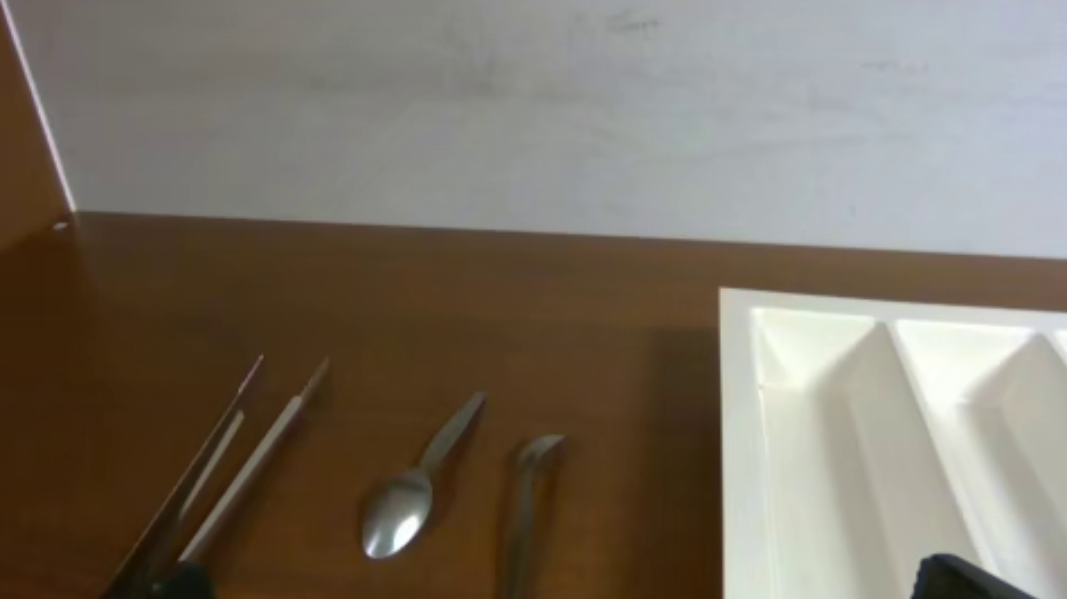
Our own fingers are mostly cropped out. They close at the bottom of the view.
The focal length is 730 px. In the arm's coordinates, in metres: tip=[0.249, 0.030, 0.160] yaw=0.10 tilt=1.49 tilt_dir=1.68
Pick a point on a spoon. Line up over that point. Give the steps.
Spoon: pixel (399, 505)
Going straight down, the gripper lands: below the picture
Gap right in the picture ≈ -0.078 m
Gap up in the picture ≈ 0.186 m
Picture right, in the arm's axes = (cos(yaw), sin(yaw)) = (cos(0.10), sin(0.10)) = (0.995, 0.100)
Picture up, in the arm's axes = (-sin(yaw), cos(yaw)) = (-0.100, 0.995)
Move = gap right × picture right + gap up × picture up = -0.078 × (0.995, 0.100) + 0.186 × (-0.100, 0.995) = (-0.096, 0.177) m
Goal = tip + move = (0.249, 0.030) + (-0.096, 0.177) = (0.153, 0.207) m
Length of the move = √((-0.096)² + 0.177²) = 0.201 m
Lined up before moving (within 0.02 m)? 0.201 ≥ 0.02, so no
